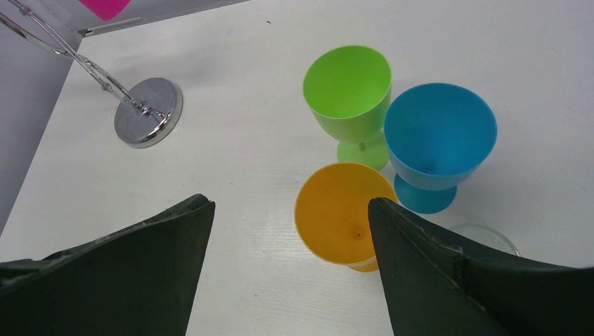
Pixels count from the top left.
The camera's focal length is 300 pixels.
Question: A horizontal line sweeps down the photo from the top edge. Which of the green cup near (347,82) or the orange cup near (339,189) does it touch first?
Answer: The green cup.

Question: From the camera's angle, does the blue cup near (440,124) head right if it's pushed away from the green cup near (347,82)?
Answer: Yes.

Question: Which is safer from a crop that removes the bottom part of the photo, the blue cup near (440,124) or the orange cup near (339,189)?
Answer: The blue cup.

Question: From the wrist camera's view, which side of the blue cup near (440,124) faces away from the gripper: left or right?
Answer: Right.

